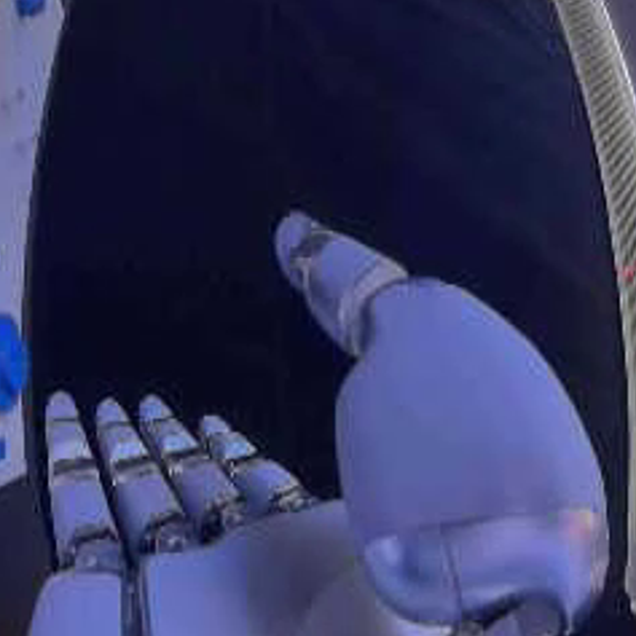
Query: Estimate how far from the lens the spot at pixel [328, 65] is. Answer in centimetres. Leave out the unit.
Result: 69.9
Query: Between the spot at pixel [489, 175] and the spot at pixel [6, 242], which is at greater depth?
Result: spot at pixel [489, 175]
Query: How much more distant than the spot at pixel [436, 183] is the spot at pixel [562, 108] in centimetres? Leave out the unit.
Result: 15.8
Query: the depth at the spot at pixel [433, 65] in centimetres? Leave out the unit.
Result: 76.9
Query: Based on this photo, what's the distance between the spot at pixel [433, 65] and the spot at pixel [562, 108] in centimetres? Leave out the unit.
Result: 48.8
Query: The spot at pixel [436, 183] from the spot at pixel [489, 175], distance in centimetres? Leave out the unit.
Result: 16.3
Query: Say how far the spot at pixel [535, 138] is from the spot at pixel [328, 65]. Answer in centimetres. Leave out the unit.
Result: 59.0
